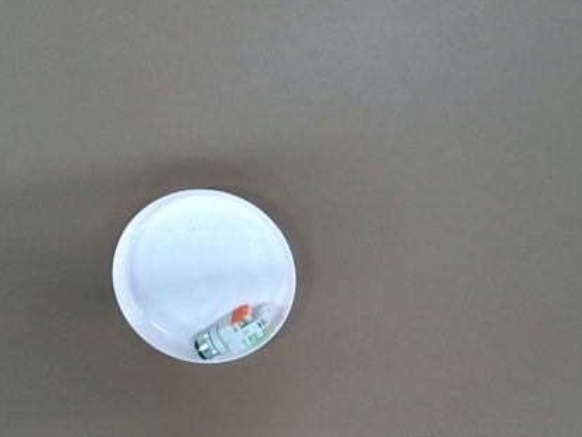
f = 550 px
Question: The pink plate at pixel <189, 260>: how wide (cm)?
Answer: 18.6 cm

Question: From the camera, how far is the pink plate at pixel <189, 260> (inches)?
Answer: 22.1 in

